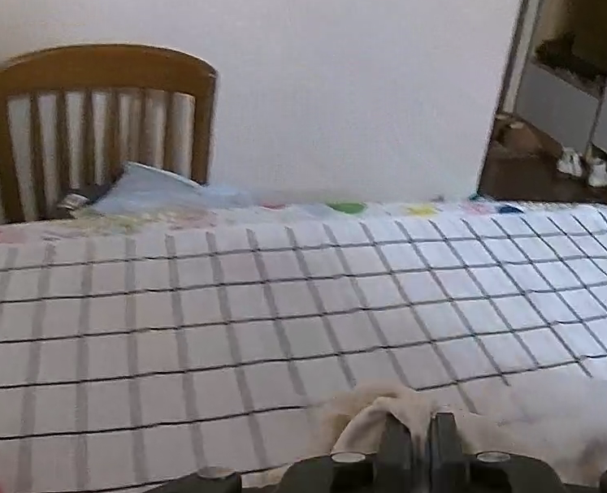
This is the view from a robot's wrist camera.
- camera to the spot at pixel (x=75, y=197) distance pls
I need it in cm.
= 105.4
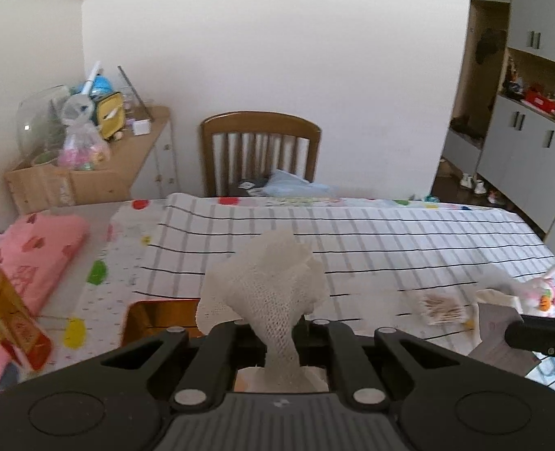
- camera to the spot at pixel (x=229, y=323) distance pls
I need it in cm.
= 10.9
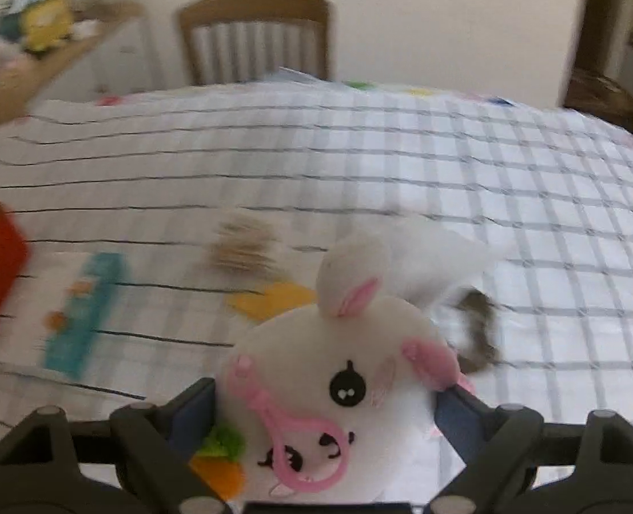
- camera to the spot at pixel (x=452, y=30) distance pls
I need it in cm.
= 104.7
